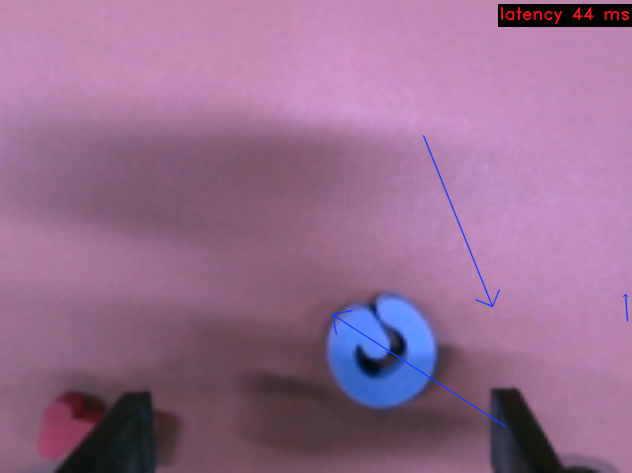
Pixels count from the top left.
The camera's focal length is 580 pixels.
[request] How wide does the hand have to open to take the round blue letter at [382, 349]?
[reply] 3.1 centimetres
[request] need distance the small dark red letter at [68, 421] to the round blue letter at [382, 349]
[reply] 9.3 centimetres
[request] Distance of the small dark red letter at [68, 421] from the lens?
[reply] 16.4 centimetres
